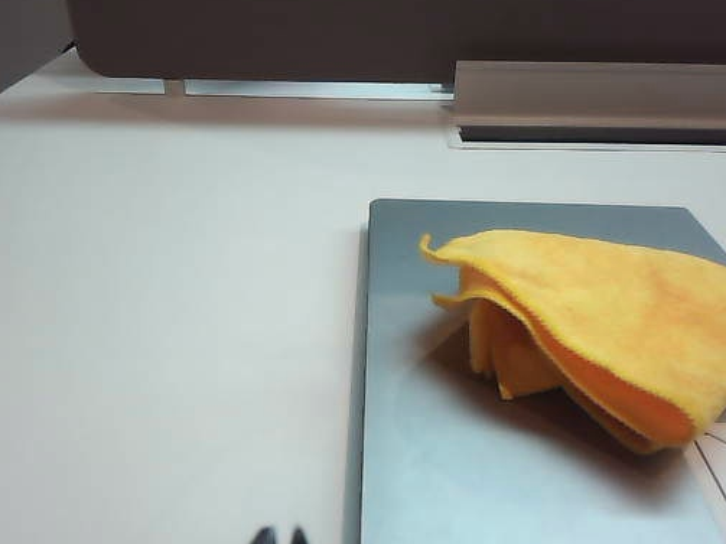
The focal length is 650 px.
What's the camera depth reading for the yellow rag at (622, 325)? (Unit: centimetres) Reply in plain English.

The camera is separated from the yellow rag at (622, 325) by 30.1 centimetres.

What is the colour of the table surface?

The table surface is white.

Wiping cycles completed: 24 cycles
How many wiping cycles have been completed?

A total of 24 wiping cycles have been completed.

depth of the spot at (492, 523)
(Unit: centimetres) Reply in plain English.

The camera sees the spot at (492, 523) at a depth of 24.4 centimetres.

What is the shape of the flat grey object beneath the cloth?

The flat grey object appears to be rectangular.

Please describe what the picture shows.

The picture shows a folded yellow-orange cloth resting on a flat grey object on a white table, with a dark panel behind it.

